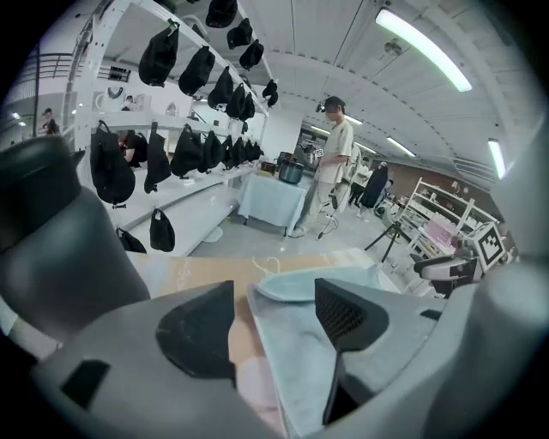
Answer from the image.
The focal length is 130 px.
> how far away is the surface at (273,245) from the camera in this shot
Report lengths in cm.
142.9 centimetres.
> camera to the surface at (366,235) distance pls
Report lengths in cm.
239.2 centimetres.
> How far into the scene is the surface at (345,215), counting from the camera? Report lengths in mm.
3078 millimetres.
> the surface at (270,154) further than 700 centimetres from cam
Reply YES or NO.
NO.
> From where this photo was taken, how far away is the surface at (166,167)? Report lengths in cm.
41.3 centimetres.
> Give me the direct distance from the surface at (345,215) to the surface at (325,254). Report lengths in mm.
3194 millimetres.
